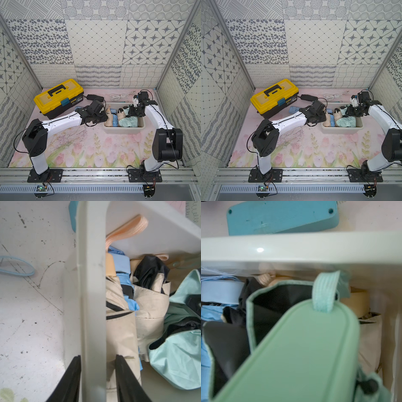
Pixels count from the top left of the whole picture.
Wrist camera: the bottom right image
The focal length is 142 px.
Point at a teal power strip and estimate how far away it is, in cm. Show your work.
Location: (282, 206)
Opposite edges: (228, 208), (345, 201)
Size in the image = √((345 - 228)² + (208 - 201)²) = 117 px
Actual size ≈ 16.7 cm
Depth = focal length · actual size / size in the image = 142 · 16.7 / 117 = 20.3 cm
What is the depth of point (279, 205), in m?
0.186
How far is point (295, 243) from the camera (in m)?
0.063
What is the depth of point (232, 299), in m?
0.152
